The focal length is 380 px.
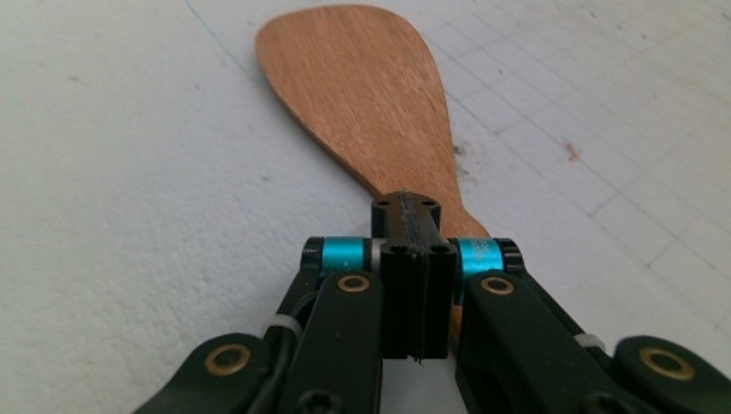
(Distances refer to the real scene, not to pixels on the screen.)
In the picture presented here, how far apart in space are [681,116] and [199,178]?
0.216m

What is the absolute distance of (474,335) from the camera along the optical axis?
0.065 metres

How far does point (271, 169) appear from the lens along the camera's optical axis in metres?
0.138

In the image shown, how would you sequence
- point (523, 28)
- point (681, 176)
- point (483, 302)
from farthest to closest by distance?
point (523, 28) → point (681, 176) → point (483, 302)

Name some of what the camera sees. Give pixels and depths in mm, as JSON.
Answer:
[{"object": "wooden spatula", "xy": [371, 104], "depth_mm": 150}]

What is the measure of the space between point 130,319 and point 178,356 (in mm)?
18

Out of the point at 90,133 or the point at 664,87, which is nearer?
the point at 90,133

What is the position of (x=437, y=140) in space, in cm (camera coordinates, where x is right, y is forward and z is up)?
(2.6, 14.0, 2.5)

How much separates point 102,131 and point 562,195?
177mm

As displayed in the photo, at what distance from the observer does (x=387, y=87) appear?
15.9 centimetres

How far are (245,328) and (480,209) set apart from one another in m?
0.087

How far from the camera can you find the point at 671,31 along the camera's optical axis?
0.220 meters

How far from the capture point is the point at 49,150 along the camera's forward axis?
0.134 meters

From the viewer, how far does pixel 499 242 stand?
0.081m

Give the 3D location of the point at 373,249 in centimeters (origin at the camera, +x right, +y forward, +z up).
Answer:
(0.2, 7.9, -0.9)

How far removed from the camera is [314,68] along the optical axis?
0.163 meters

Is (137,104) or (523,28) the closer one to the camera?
(137,104)

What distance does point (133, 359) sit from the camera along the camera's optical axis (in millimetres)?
99
